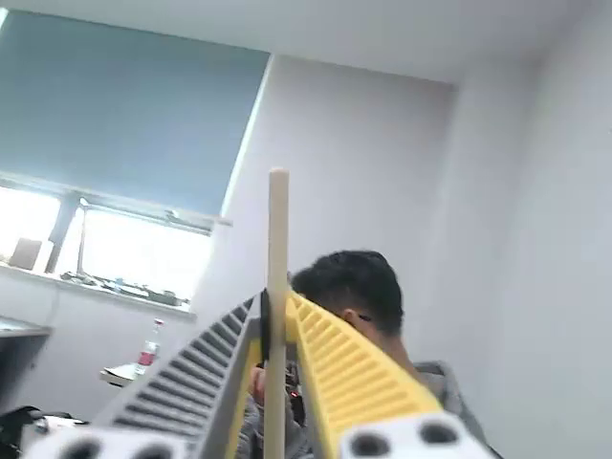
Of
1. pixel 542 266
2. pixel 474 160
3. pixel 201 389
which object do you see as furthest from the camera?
pixel 474 160

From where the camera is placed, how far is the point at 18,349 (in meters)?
1.976

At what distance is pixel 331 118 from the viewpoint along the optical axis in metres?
2.216

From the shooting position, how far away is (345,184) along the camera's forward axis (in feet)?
6.994

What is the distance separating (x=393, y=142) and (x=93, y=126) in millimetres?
1542

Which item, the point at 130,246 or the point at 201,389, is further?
the point at 130,246

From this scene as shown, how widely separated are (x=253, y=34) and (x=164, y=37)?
52.1 centimetres

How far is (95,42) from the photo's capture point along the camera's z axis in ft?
7.810

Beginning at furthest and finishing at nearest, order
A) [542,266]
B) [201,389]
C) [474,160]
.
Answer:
[474,160]
[542,266]
[201,389]

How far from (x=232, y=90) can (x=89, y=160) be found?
0.815 m

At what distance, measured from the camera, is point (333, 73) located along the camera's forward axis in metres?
2.270

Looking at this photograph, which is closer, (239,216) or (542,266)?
(542,266)

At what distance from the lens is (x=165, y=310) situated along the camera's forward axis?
200.9cm

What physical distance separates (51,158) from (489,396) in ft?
7.470

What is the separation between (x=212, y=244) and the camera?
6.841 feet

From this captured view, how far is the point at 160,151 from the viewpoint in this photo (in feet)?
7.275

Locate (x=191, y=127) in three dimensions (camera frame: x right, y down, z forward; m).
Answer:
(-0.533, -0.497, 2.238)

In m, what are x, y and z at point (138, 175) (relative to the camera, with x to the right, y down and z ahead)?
(-0.793, -0.247, 2.197)

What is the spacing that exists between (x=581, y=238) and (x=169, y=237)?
1708 millimetres

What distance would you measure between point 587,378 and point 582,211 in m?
0.513

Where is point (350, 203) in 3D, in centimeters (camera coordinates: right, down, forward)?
(26.7, -10.3, 210.7)

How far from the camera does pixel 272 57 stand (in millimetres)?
2318

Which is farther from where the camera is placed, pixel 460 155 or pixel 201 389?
pixel 460 155
